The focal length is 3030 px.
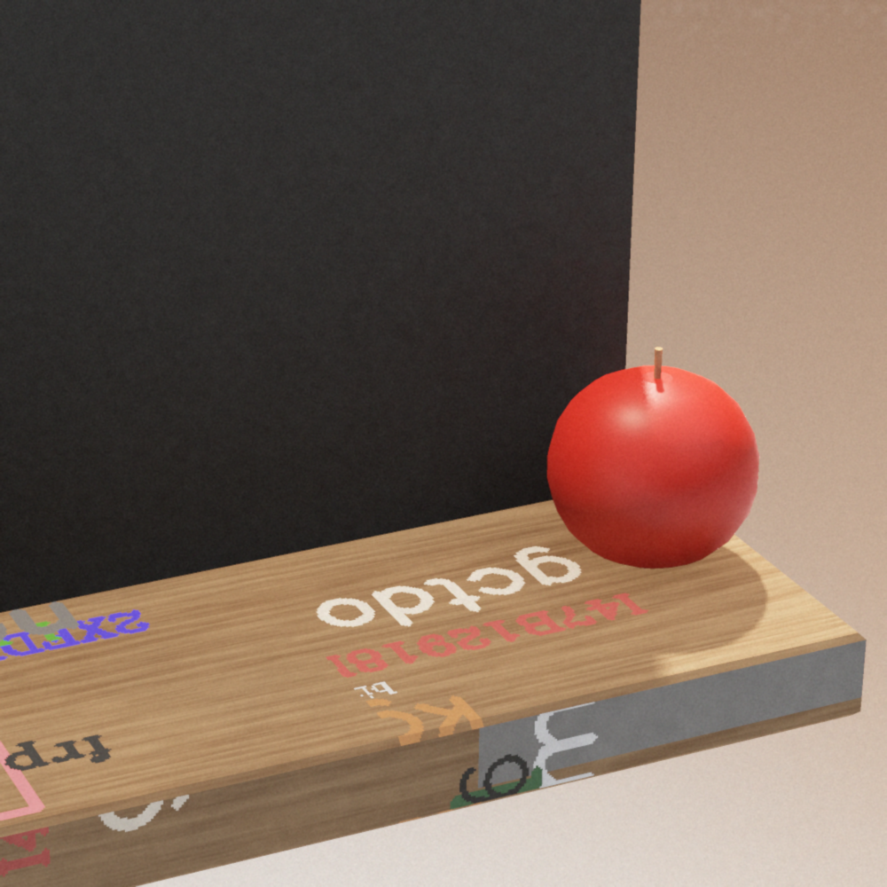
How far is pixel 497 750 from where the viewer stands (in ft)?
2.987

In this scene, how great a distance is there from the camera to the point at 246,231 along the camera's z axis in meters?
0.950

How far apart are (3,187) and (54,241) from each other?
0.025m

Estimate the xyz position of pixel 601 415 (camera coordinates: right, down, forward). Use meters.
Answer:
(0.051, -0.009, 0.970)

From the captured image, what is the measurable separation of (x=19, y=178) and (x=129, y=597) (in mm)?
147

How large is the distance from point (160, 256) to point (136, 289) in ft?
0.041

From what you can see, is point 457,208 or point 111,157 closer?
point 111,157

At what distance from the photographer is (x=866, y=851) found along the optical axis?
1.976 metres

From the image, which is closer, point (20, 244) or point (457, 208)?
point (20, 244)

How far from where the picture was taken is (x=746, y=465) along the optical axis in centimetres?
97.4

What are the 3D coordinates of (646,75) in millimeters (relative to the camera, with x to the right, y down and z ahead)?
(234, -424, 3487)

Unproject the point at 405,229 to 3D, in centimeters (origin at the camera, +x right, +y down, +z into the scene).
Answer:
(-1.2, -6.9, 97.6)

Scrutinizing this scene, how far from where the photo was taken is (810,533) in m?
2.403

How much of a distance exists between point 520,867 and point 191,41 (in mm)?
1116

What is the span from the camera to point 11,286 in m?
0.921

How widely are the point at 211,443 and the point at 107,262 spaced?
7.5cm

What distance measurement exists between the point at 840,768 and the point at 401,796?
3.969 feet

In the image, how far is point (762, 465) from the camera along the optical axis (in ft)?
8.266

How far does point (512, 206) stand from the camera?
99.0 cm

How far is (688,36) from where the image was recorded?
3630 millimetres
